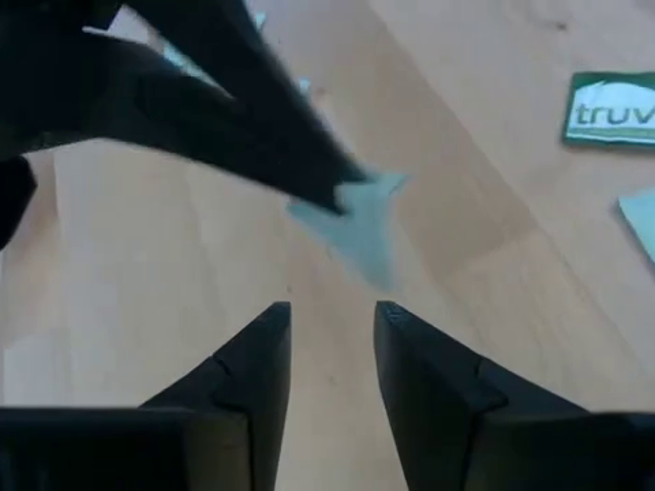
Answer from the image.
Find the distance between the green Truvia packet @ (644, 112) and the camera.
About 19.1 cm.
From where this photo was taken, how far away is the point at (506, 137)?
About 20.8 cm.
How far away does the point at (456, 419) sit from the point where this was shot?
About 7.0 cm.
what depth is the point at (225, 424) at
About 4.2 cm.
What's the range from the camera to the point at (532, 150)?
About 20.1 cm.
